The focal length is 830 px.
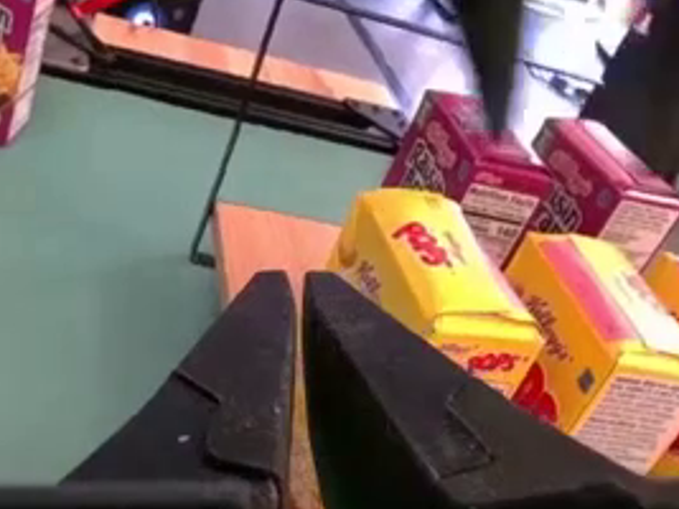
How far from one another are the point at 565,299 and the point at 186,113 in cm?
44.1

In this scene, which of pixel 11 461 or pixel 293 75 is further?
pixel 293 75

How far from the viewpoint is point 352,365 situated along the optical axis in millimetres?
80

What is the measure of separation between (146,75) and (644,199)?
42.4 cm

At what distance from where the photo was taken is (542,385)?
1.000 ft

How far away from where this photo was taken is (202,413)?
0.07m

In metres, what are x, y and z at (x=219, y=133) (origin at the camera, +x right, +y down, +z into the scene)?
(-0.099, -0.098, 0.662)

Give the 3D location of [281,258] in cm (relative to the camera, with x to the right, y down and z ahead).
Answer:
(-3.5, 0.2, 47.1)

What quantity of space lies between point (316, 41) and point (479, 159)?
10.553ft

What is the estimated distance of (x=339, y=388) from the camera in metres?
0.08

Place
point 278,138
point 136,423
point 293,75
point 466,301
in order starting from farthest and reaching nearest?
point 293,75, point 278,138, point 466,301, point 136,423

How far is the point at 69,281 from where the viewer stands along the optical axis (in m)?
0.45

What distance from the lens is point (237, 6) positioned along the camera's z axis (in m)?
3.31

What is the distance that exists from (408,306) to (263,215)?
0.25 m

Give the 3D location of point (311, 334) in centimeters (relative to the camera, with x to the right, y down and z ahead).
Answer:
(-0.3, 0.9, 9.2)

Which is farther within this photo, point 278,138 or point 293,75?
point 293,75

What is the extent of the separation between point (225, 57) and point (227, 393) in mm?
749

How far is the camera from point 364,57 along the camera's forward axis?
354.7 cm

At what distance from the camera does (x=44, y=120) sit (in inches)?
22.67

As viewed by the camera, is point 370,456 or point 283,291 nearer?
point 370,456

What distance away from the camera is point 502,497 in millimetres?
59

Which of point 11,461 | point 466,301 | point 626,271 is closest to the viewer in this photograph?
point 466,301

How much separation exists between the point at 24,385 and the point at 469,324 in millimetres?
230
